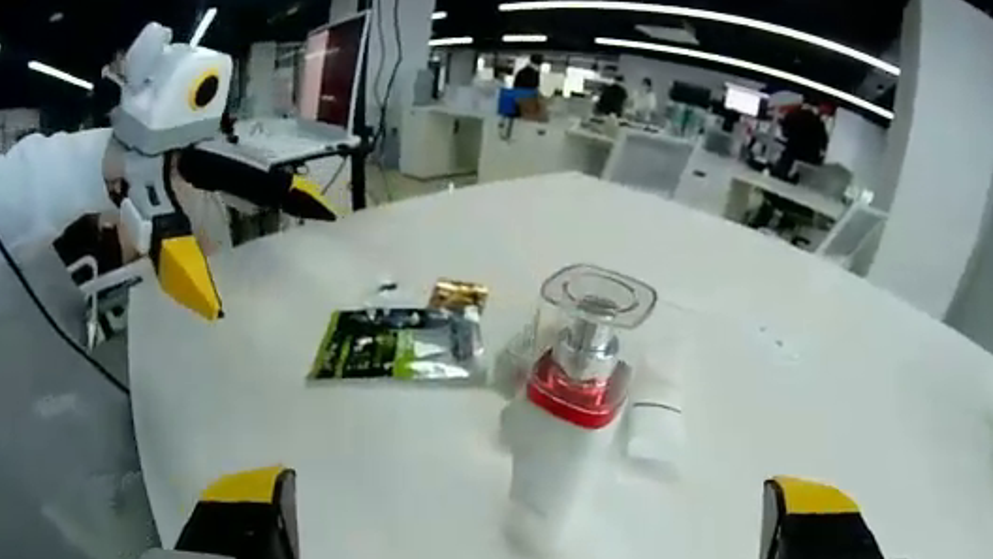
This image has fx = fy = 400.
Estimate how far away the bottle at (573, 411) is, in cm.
16.0
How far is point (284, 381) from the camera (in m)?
0.292
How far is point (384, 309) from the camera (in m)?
0.407
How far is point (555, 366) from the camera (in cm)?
15.4
